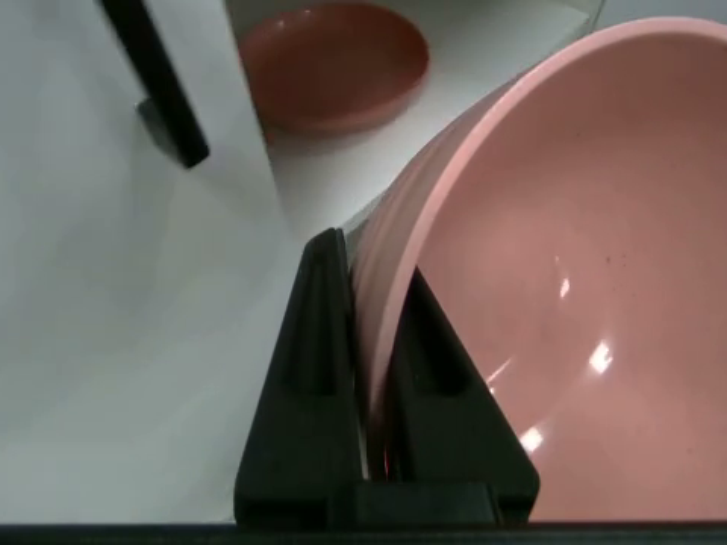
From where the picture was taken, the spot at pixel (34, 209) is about 15.2 centimetres away.
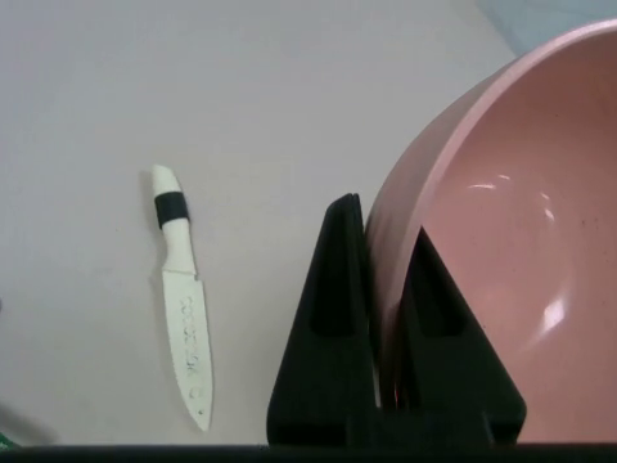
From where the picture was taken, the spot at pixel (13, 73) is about 29.7 centimetres away.
